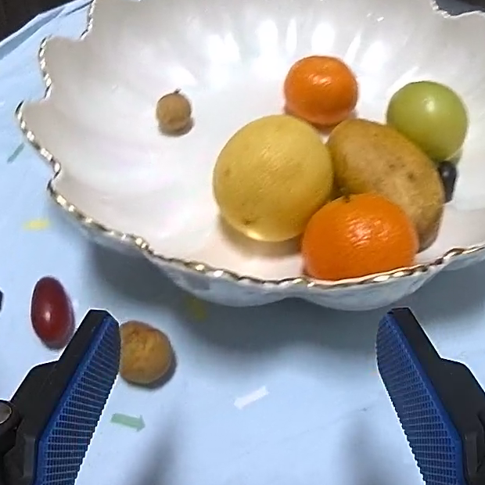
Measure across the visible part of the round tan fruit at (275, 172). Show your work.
Actual size: about 5.7 cm
Edge pixels: (231, 225), (313, 128)
Apparent size = sqrt((313 - 231)^2 + (225 - 128)^2) = 127 px
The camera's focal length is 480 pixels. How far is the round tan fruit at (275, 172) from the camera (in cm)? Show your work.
Depth = focal length * actual size / apparent size = 480 * 5.7 / 127 = 21.5 cm
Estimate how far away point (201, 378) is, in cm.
19.2
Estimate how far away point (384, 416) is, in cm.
17.8
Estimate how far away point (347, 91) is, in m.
0.273
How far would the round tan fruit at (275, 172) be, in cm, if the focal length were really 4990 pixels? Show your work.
Depth = focal length * actual size / apparent size = 4990 * 5.7 / 127 = 224.0 cm
